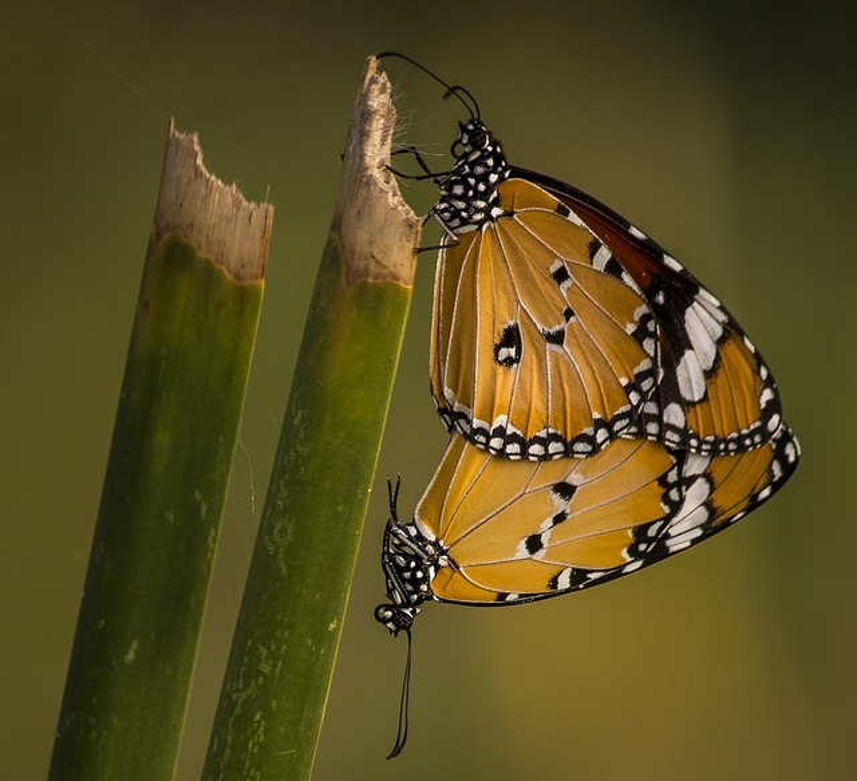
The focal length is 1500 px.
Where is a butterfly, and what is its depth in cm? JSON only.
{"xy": [564, 520], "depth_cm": 13.7}
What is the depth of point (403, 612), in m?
0.127
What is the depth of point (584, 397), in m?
0.129
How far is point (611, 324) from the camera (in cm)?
13.9
